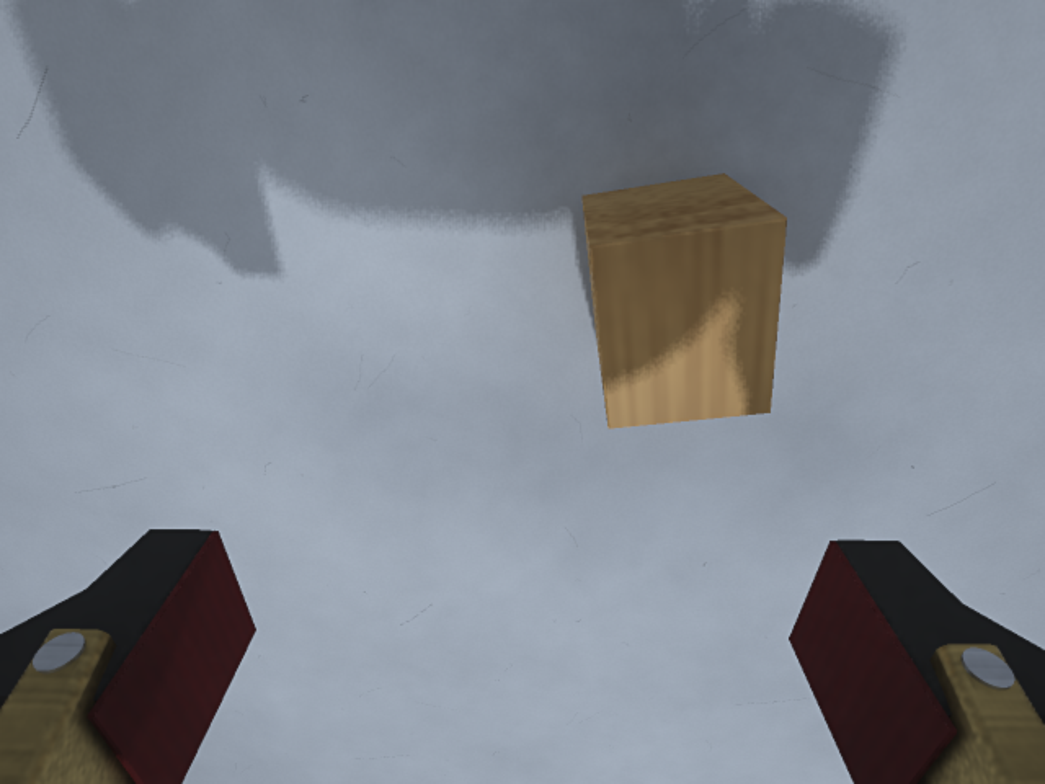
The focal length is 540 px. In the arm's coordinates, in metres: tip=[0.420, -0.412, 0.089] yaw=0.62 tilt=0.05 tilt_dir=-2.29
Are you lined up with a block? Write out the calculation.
Block: pixel (684, 299)
Going straight down, the gripper lands at: (537, 378)
Gap right in the picture ≈ 0.025 m
Gap up in the picture ≈ 0.038 m
Picture right, in the arm's axes = (cos(yaw), sin(yaw)) = (cos(0.62), sin(0.62)) = (0.814, 0.581)
Picture up, in the arm's axes = (-sin(yaw), cos(yaw)) = (-0.581, 0.814)
Move = gap right × picture right + gap up × picture up = 0.025 × (0.814, 0.581) + 0.038 × (-0.581, 0.814) = (-0.002, 0.045) m
Target = tip + move = (0.420, -0.412) + (-0.002, 0.045) = (0.418, -0.367) m
Distance to move = √((-0.002)² + 0.045²) = 0.045 m
Lined up (within 0.02 m)? 0.045 ≥ 0.02, so no
